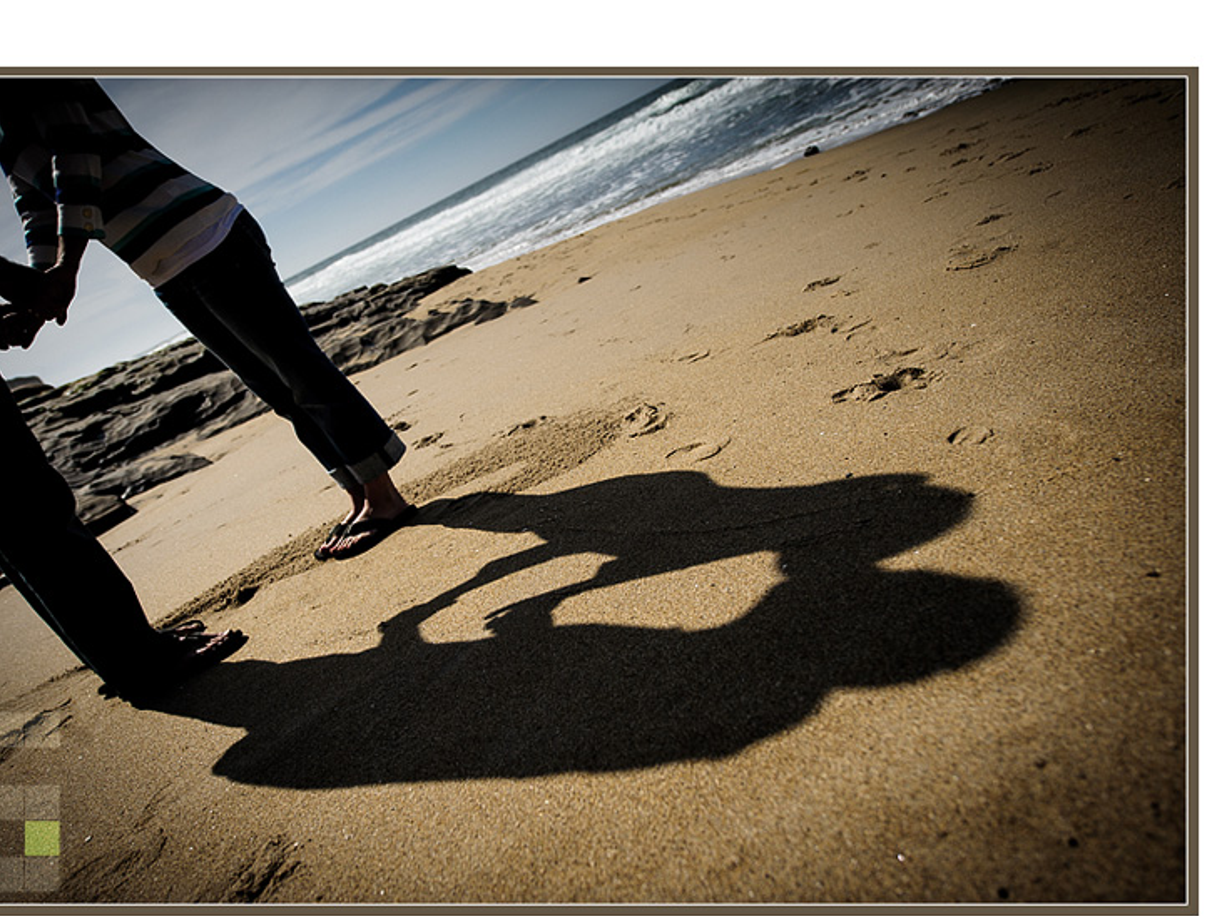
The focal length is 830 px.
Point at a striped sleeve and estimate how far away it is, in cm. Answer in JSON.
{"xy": [74, 157], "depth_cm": 199.5}
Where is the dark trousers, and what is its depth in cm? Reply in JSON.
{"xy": [35, 522], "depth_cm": 194.9}
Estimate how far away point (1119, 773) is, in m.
1.222
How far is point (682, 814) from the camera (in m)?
1.367
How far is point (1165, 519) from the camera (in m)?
1.514
